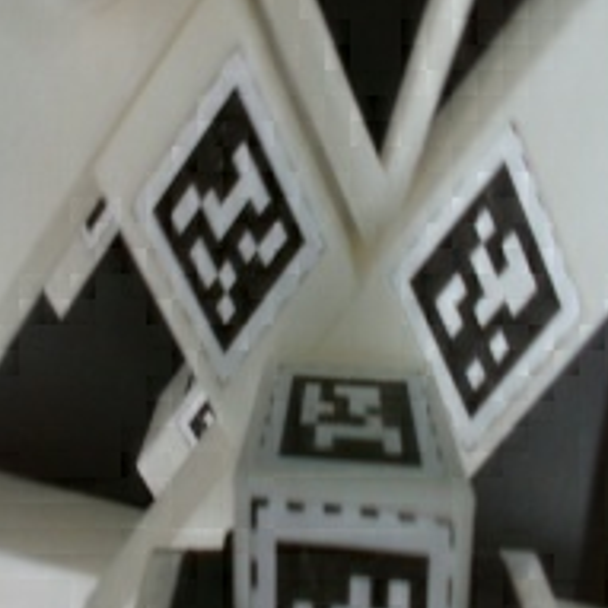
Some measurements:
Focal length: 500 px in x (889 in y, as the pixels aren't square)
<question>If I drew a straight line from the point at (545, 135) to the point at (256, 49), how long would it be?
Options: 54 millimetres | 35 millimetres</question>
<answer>54 millimetres</answer>
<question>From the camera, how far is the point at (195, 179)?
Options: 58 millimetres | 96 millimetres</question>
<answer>96 millimetres</answer>
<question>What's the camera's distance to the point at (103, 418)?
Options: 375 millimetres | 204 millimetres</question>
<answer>204 millimetres</answer>
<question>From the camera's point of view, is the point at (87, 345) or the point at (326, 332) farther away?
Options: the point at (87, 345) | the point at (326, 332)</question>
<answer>the point at (87, 345)</answer>
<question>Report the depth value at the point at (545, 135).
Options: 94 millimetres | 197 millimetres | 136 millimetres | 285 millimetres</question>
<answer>94 millimetres</answer>
